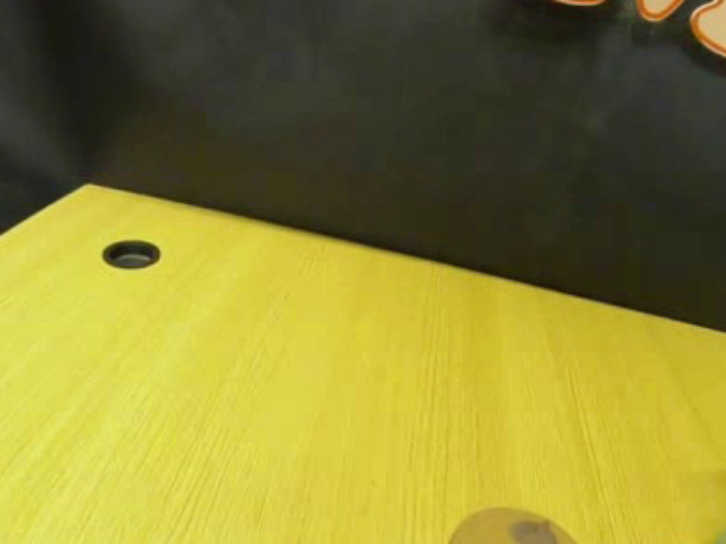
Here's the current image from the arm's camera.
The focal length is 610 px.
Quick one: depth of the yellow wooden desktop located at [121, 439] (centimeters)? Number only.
35.1
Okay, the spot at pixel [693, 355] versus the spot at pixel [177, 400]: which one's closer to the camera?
spot at pixel [177, 400]
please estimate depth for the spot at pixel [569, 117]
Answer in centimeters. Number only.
54.2
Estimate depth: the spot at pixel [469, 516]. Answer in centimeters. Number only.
34.6
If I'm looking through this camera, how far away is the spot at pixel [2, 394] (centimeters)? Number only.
35.2
